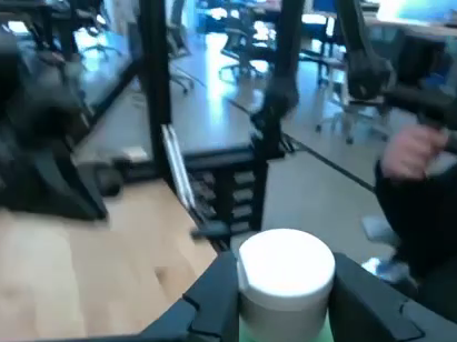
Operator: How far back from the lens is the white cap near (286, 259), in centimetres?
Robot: Approximately 9.5cm.
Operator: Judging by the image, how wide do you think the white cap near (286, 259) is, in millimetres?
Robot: About 24mm.
